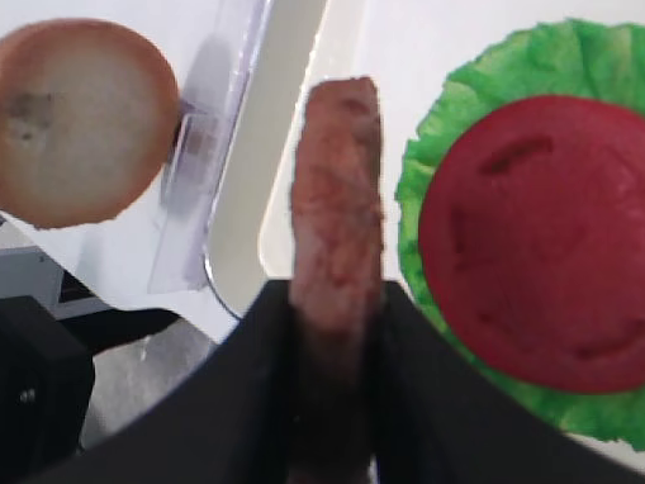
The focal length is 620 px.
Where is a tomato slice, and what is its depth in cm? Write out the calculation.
Pixel: (570, 241)
Opposite edges: (512, 375), (626, 109)
Span in the image = sqrt((626 - 512)^2 + (375 - 109)^2) = 289 px
True span: about 8.1 cm
Distance from the camera = focal length * true span / span in the image = 620 * 8.1 / 289 = 17.4 cm
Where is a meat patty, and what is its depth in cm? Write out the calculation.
Pixel: (336, 288)
Opposite edges: (290, 297), (380, 297)
Span in the image = 380 - 290 = 90 px
True span: about 1.5 cm
Distance from the camera = focal length * true span / span in the image = 620 * 1.5 / 90 = 10.3 cm
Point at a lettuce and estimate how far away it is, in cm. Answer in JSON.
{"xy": [643, 70], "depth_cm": 16.8}
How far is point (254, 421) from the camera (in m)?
0.071
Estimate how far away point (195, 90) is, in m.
0.312
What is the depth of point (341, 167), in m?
0.105
